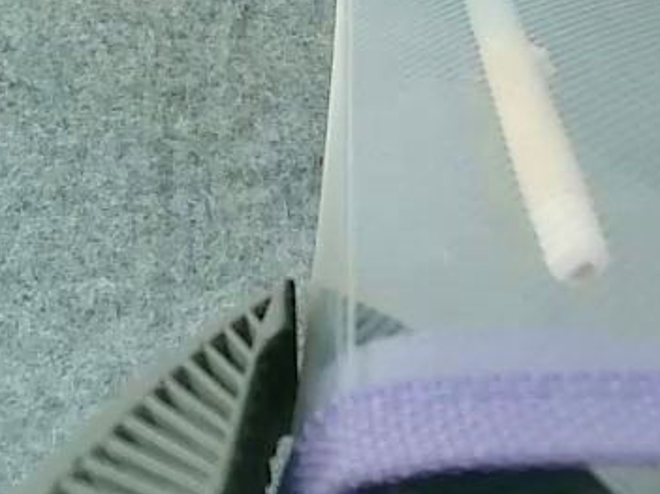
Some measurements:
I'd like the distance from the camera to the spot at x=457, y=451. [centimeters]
Roughly 8.5cm.

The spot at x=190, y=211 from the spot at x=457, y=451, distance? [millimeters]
approx 197mm

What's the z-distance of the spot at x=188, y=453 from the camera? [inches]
Roughly 3.8in.

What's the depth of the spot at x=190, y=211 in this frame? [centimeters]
27.1cm from the camera.

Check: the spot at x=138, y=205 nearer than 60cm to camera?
yes

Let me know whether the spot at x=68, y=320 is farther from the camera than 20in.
no

